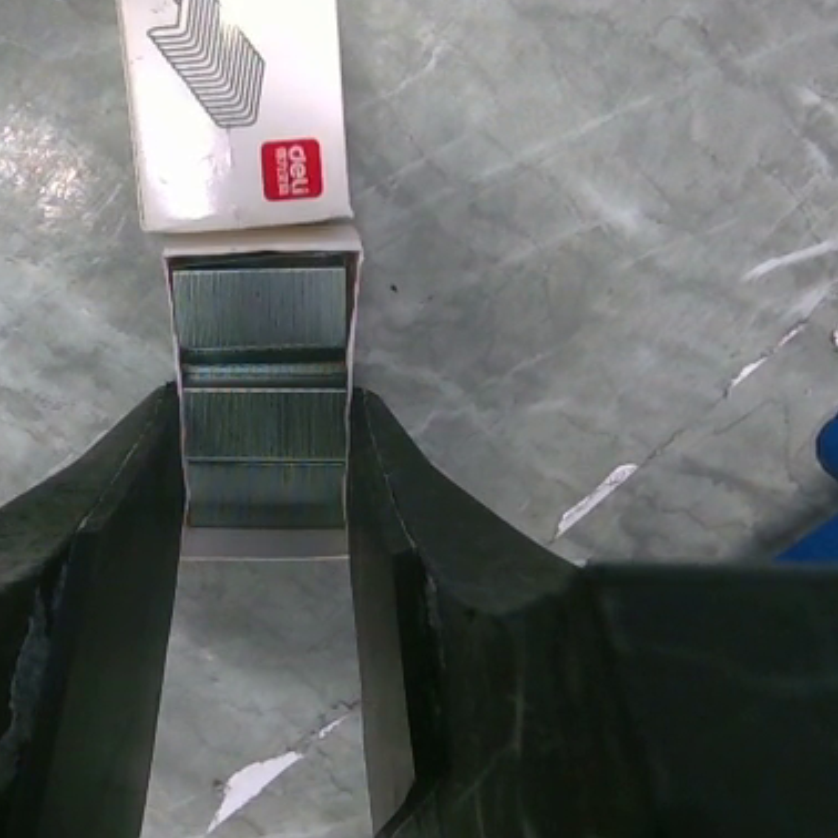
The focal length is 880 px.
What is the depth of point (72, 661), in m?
0.071
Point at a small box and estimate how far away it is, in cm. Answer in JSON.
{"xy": [227, 3], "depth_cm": 11.9}
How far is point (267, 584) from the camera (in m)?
0.161
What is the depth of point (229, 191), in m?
0.125
